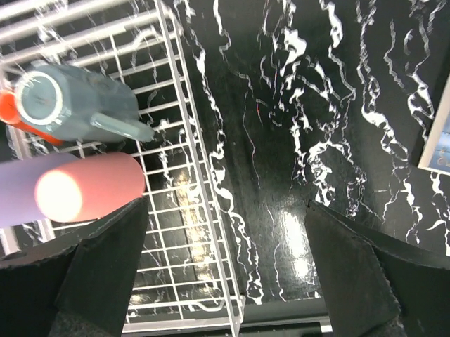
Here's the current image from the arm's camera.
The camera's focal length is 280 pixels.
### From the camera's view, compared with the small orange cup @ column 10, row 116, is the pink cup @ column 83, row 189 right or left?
Right.

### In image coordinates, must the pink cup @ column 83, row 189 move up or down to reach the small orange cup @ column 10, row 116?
Up.

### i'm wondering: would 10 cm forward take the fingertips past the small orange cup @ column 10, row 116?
No.

